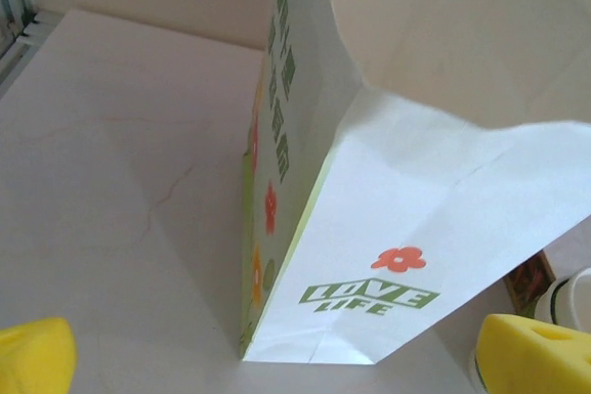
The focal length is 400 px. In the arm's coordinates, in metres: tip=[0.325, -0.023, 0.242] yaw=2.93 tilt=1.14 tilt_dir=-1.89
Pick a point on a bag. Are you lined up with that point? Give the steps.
Bag: at (350, 209)
Where the gripper would land if lowered straight down: below the image
Offset right in the image: about 0.033 m
Offset up in the image: about 0.055 m
Image right, in the arm's axes = (cos(yaw), sin(yaw)) = (cos(2.93), sin(2.93)) = (-0.978, 0.210)
Image up, in the arm's axes = (-sin(yaw), cos(yaw)) = (-0.210, -0.978)
Move = offset right * image right + offset up * image up = 0.033 * (-0.978, 0.210) + 0.055 * (-0.210, -0.978) = (-0.044, -0.047) m
Goal = tip + move = (0.325, -0.023) + (-0.044, -0.047) = (0.281, -0.070) m
Distance to move = sqrt((-0.044)^2 + (-0.047)^2) = 0.064 m
Lined up (within 0.02 m)? 0.064 >= 0.02, so no
